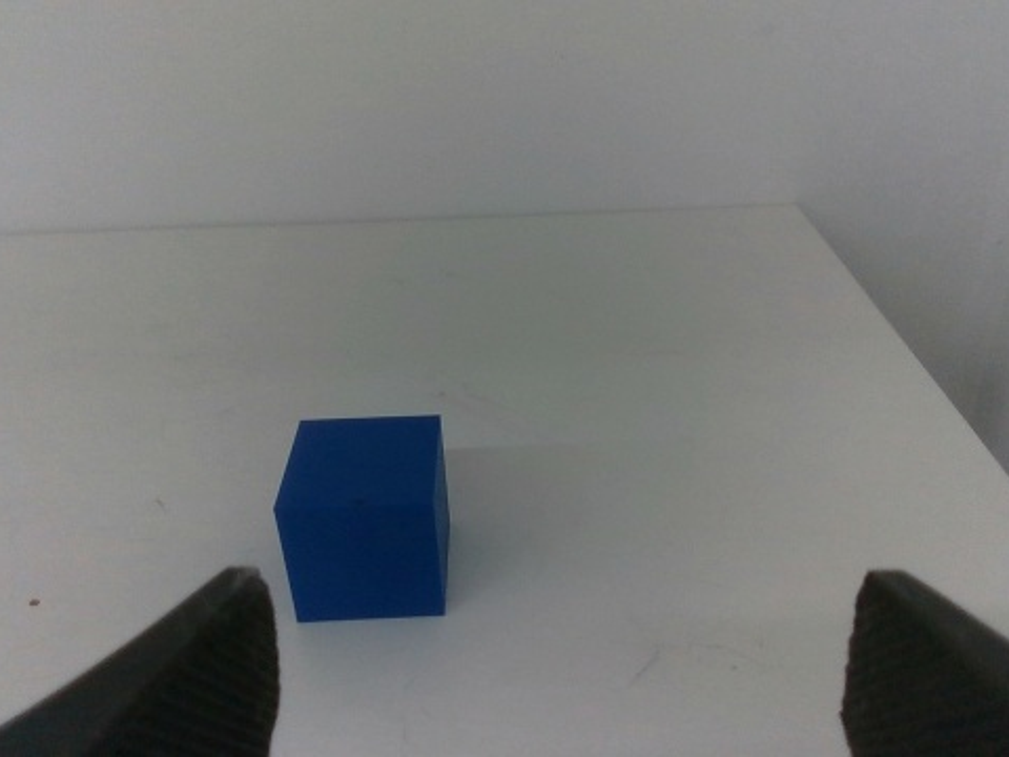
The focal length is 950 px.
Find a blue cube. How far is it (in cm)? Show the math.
Position in the image: (360, 522)
Edge pixels: (356, 419), (366, 619)
Size in pixels = √((366 - 356)² + (619 - 419)²) = 200 px
Actual size ≈ 6.8 cm
Distance from the camera = focal length × actual size / size in pixels = 950 × 6.8 / 200 = 32.3 cm
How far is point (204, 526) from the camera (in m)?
0.37
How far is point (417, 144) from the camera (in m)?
0.61
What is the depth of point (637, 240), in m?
0.59
